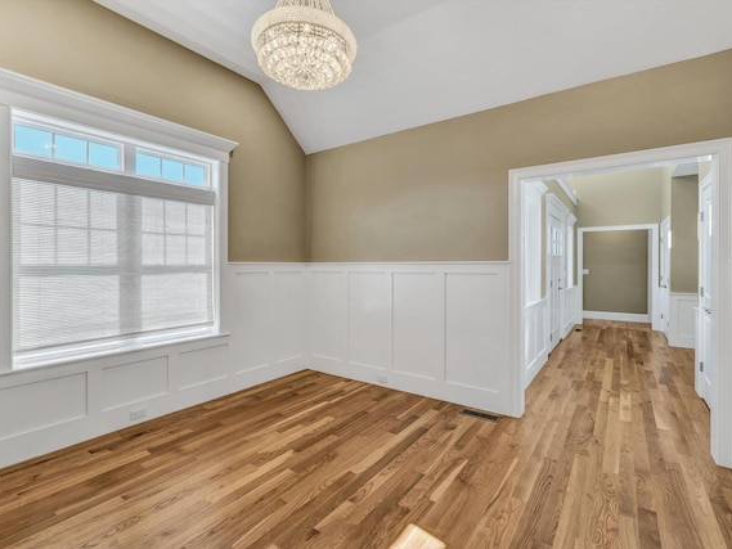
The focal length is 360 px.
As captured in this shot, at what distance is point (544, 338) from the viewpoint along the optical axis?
5.08 metres

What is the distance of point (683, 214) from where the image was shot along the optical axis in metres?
6.16

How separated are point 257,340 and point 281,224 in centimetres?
141

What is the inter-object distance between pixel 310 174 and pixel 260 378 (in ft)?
8.62

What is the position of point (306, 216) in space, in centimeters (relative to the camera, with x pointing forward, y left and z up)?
(480, 79, 77)

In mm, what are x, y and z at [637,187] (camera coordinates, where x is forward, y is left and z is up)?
(7680, -5764, 1857)

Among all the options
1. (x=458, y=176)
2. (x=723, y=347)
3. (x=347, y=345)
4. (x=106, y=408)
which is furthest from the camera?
(x=347, y=345)

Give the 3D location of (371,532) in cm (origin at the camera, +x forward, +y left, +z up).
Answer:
(186, -3, -133)

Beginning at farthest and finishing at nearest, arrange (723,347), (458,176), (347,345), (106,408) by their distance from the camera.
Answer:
(347,345)
(458,176)
(106,408)
(723,347)

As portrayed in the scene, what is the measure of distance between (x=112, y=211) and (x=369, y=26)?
8.71ft

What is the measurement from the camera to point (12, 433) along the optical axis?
246cm

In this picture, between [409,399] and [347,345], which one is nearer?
[409,399]

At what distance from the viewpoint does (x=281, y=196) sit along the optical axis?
4427 millimetres

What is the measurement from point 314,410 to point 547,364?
3405 millimetres

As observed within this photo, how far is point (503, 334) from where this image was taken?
10.9 feet

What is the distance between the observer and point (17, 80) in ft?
7.97

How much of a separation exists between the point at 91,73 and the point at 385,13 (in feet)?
7.74

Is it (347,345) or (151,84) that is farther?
(347,345)

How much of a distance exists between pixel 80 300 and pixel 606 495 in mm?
3892

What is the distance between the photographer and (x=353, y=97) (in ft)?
12.5

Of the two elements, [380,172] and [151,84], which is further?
[380,172]

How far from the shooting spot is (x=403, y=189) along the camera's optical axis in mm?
3953

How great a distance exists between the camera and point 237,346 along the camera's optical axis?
392 centimetres
